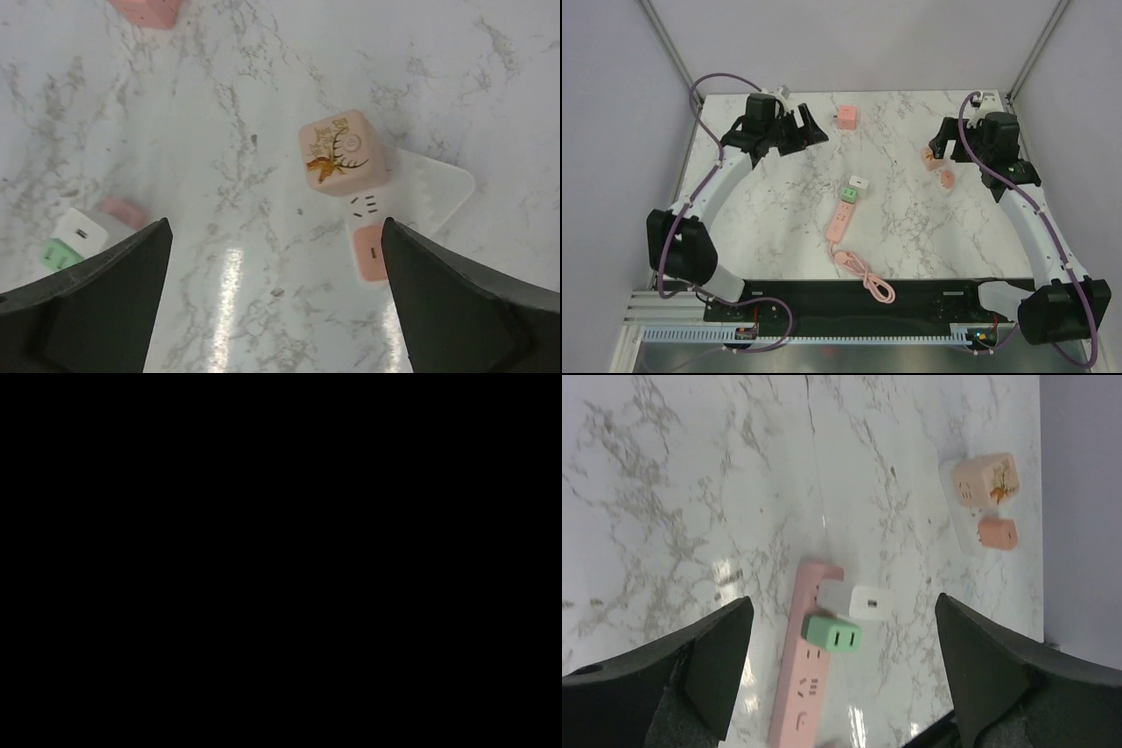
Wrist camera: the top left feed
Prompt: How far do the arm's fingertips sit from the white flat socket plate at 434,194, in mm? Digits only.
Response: 212

